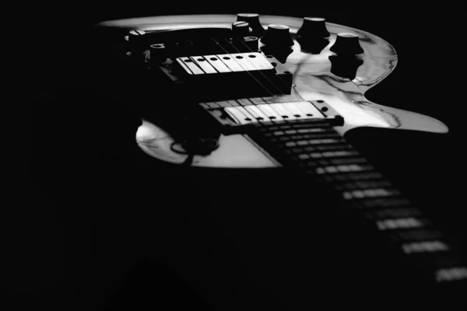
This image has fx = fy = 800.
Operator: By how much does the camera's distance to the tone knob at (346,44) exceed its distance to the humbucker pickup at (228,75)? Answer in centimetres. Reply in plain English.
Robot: That's about 14.3 cm.
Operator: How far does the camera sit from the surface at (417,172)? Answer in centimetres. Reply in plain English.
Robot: 61.7 cm.
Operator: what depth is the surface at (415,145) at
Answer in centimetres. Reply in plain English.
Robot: Depth: 58.0 cm.
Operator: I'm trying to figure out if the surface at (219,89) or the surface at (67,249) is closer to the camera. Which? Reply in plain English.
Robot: The surface at (219,89) is in front.
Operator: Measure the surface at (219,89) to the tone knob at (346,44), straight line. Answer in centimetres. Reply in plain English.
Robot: I get 19.3 cm.
